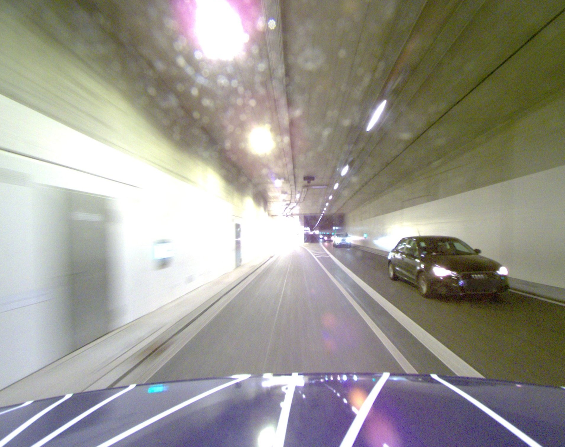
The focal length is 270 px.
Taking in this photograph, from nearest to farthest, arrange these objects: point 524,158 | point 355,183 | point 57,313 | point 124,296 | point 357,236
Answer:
point 57,313 → point 124,296 → point 524,158 → point 355,183 → point 357,236

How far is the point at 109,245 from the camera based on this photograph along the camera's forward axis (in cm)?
456

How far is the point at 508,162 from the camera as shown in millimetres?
8108

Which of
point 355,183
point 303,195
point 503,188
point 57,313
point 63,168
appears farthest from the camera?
point 303,195

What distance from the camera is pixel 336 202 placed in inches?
1116

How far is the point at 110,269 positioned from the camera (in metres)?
4.53

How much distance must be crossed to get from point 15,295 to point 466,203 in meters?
12.5

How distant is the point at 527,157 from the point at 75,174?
34.1ft

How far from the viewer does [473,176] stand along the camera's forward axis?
9.85 metres

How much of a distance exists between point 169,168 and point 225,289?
159 inches

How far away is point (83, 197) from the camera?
4.04 m

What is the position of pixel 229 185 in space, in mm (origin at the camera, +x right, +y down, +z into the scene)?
(-2275, -1674, 12317)

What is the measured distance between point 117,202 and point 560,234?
9.78m

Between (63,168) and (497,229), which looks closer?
(63,168)

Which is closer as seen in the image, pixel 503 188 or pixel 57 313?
pixel 57 313

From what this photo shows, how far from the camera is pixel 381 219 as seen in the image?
23.0m

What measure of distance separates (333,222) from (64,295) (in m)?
76.9

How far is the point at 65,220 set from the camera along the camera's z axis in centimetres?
372

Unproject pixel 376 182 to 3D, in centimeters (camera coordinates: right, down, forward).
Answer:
(619, -262, 1730)

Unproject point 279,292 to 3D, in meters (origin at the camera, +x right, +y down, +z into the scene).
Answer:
(-0.04, 2.06, 8.06)

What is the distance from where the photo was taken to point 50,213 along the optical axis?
350 centimetres

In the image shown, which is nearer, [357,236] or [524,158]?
[524,158]

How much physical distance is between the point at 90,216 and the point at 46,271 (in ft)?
3.37
